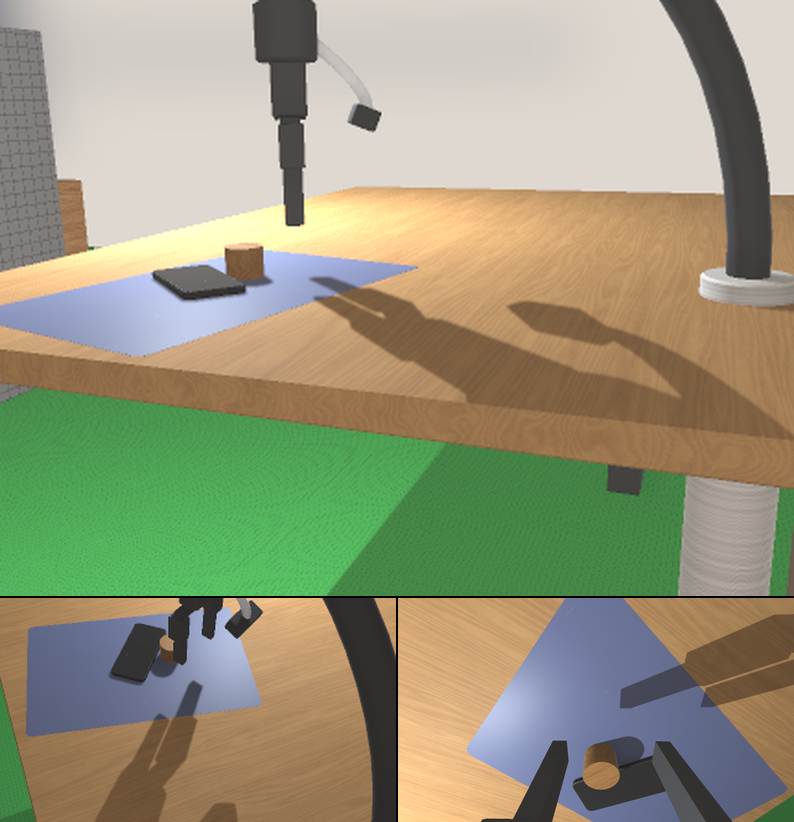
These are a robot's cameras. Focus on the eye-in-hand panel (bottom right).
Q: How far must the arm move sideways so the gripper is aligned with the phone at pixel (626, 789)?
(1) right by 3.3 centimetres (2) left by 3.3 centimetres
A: 1
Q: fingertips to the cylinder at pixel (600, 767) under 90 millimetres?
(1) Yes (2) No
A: 1
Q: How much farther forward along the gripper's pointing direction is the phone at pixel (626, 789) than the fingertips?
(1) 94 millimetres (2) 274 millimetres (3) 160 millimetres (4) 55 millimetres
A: 4
